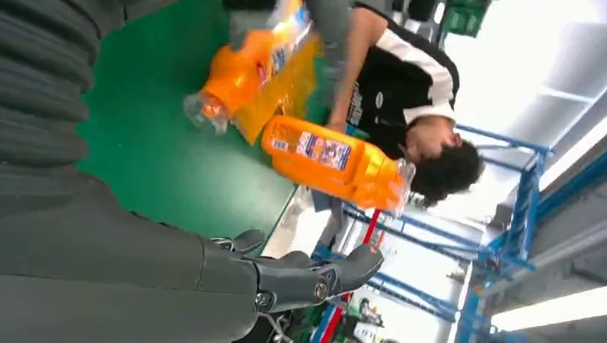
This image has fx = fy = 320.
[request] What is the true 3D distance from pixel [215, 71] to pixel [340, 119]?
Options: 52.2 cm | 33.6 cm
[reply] 52.2 cm
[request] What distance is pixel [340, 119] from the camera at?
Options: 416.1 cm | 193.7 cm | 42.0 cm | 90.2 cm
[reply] 90.2 cm
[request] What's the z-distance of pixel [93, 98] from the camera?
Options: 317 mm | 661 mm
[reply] 317 mm
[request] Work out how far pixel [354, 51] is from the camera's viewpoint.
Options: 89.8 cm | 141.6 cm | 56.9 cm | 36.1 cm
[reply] 89.8 cm
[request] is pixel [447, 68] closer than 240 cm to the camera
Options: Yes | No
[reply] Yes
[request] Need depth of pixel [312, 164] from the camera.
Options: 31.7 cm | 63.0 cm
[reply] 63.0 cm
